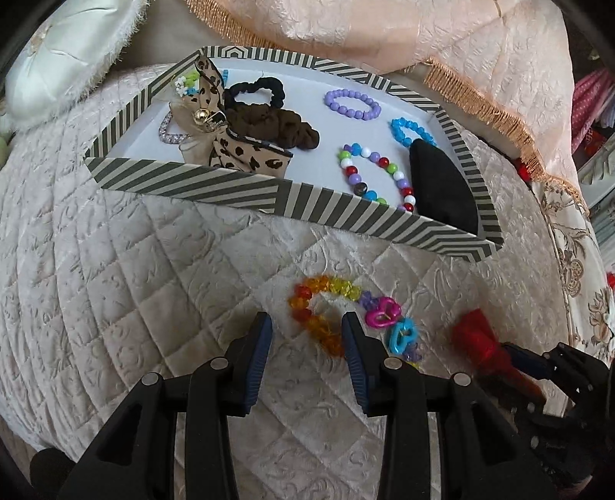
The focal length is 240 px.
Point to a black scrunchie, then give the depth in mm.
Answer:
(258, 90), 204 mm

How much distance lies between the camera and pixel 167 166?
0.107 meters

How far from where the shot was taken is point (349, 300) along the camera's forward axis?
0.445ft

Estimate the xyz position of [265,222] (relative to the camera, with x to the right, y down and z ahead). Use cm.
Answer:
(-2.7, -2.3, 14.6)

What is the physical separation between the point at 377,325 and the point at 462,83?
0.397m

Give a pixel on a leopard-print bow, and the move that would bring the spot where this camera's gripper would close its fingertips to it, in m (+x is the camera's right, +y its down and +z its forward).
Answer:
(231, 154), offset (-0.051, -0.103, 0.010)

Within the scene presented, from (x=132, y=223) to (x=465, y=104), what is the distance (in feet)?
1.577

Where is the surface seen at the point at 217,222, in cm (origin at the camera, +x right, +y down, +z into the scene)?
(-5.6, -2.2, 13.9)

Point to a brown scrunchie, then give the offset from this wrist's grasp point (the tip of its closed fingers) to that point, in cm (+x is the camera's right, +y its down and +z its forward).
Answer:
(277, 127), offset (-2.1, -12.7, 1.7)

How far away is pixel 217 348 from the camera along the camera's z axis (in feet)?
0.359

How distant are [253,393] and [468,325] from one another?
0.479 feet

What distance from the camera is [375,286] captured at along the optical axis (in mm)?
146

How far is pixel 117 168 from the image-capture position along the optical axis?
10.6cm

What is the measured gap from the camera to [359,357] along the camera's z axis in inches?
3.30

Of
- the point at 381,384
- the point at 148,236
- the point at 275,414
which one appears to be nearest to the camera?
the point at 381,384

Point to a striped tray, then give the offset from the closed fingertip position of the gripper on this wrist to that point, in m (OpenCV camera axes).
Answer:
(185, 177), offset (-0.070, -0.081, -0.014)

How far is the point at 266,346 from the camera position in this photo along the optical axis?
10.4cm

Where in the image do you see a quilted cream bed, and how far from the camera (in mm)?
(115, 269), 110 mm

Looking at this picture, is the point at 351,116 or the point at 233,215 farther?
the point at 351,116

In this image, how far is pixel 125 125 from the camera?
127 mm

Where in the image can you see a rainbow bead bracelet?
[323, 308]

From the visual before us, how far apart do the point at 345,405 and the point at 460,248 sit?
138 mm

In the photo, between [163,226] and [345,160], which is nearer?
[163,226]
